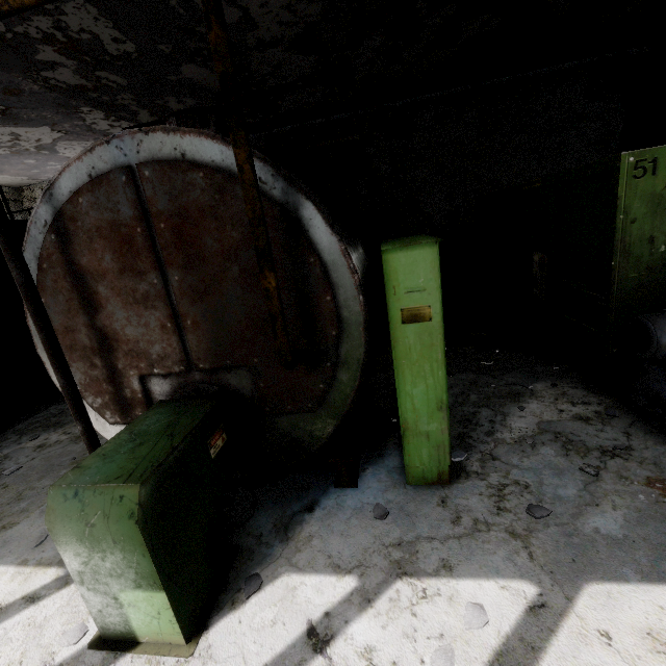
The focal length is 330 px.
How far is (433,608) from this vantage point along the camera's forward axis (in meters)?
2.38

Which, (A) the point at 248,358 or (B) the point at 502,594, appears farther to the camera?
(A) the point at 248,358

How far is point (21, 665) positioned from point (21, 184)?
776 inches

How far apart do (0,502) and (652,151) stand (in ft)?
28.9

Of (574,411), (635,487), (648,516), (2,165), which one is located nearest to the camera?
(648,516)

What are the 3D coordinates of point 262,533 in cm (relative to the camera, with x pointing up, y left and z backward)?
(-194, 68, -322)

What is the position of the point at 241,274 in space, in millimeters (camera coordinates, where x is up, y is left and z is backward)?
(532, 824, -3014)

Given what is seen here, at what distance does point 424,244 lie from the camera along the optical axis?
109 inches

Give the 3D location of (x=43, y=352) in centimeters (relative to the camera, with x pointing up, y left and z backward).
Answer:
(-21, 318, -365)

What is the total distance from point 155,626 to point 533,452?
3.82m

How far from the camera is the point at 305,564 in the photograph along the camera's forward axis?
285 cm

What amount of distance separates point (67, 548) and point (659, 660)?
3.73 m

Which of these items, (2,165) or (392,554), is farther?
(2,165)

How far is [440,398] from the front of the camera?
317 cm

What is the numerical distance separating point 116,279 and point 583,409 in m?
5.63

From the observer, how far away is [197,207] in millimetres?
2887

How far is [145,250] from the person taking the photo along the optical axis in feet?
10.1

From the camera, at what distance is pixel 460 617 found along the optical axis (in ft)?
7.54

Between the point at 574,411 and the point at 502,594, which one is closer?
the point at 502,594

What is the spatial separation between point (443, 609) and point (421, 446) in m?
1.29

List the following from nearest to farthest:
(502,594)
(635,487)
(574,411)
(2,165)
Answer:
1. (502,594)
2. (635,487)
3. (574,411)
4. (2,165)

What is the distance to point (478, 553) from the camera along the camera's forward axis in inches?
107

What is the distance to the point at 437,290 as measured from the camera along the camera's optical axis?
287 cm
